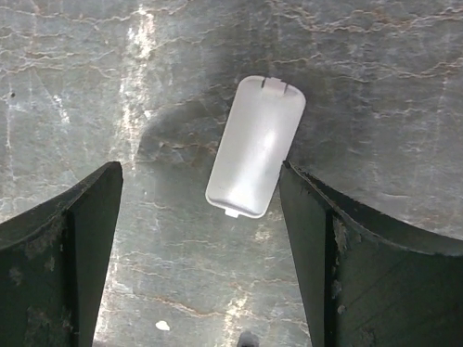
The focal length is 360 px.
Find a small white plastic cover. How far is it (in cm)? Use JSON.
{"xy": [268, 106], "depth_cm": 14.5}
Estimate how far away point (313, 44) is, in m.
0.139
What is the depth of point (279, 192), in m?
0.147
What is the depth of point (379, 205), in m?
0.152
